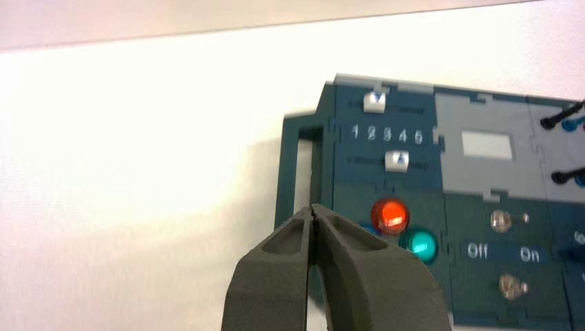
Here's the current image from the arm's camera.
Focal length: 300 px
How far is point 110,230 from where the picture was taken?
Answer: Approximately 31.3 centimeters.
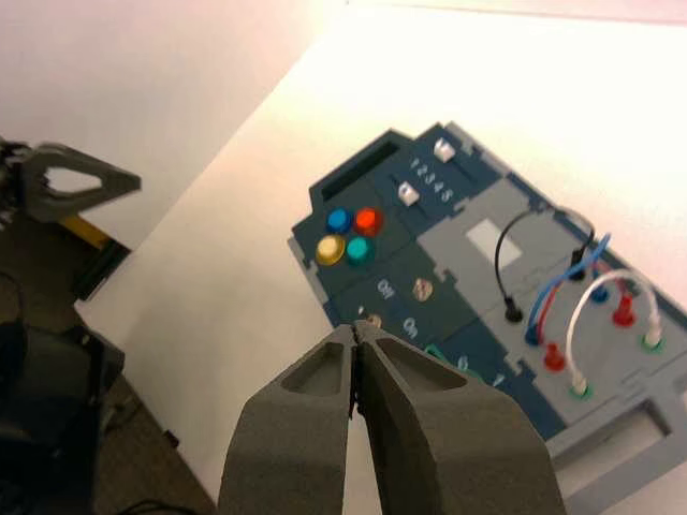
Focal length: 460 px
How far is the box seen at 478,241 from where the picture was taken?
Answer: Approximately 40.0 centimeters.
